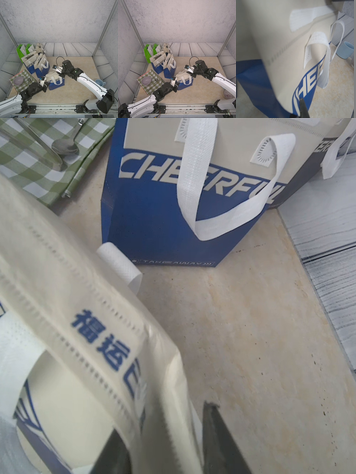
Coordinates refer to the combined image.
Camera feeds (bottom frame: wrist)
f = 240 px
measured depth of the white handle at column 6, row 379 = 11.8 cm
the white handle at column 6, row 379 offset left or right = 8.1 cm left
